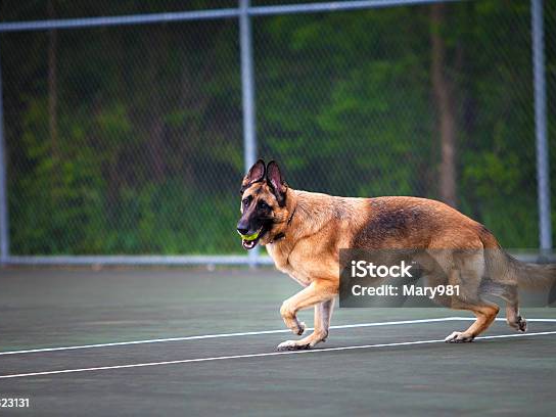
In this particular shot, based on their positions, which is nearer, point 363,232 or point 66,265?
point 363,232

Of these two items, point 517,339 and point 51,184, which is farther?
point 51,184

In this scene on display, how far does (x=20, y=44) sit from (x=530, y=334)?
13943 mm

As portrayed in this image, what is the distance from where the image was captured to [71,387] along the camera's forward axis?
943cm

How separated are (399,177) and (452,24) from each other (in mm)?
2712

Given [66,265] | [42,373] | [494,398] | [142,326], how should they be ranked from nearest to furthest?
[494,398] → [42,373] → [142,326] → [66,265]

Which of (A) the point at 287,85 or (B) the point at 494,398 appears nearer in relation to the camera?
(B) the point at 494,398

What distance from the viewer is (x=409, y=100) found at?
2328 cm

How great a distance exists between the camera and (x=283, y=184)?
1177 cm

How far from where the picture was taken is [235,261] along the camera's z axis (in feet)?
67.0

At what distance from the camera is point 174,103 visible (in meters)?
24.4

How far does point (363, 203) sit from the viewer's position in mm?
11975

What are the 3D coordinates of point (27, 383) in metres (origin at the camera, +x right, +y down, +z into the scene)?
(-1.54, 1.07, 9.72)

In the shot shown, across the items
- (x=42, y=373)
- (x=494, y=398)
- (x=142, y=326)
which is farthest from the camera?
(x=142, y=326)

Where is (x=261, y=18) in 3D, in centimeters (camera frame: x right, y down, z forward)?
(-26, -289, 2419)

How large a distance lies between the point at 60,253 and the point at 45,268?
0.79m

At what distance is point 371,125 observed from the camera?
2307 centimetres

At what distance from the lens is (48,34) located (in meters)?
24.5

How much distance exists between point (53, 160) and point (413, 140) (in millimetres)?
5389

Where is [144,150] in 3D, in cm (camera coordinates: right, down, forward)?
(-203, -88, 2415)

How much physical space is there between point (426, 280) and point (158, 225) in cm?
1159

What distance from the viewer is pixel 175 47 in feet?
80.6

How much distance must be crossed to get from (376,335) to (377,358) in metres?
1.64
